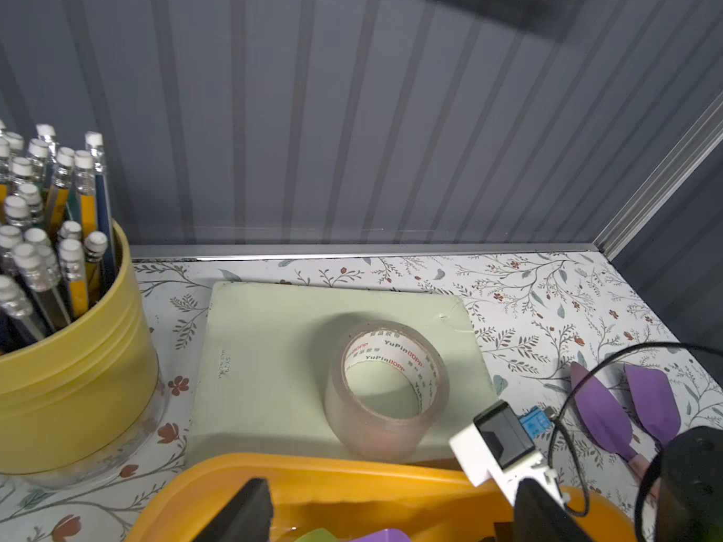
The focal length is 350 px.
From the camera's view, can you rule out the yellow pencil cup at <49, 412> being to the right of the tape roll at <382, 436>?
yes

Pushing the yellow pencil cup at <49, 412> in a straight line until it touches the tape roll at <382, 436>: which way does the yellow pencil cup at <49, 412> travel in the camera's view, right or left?
right

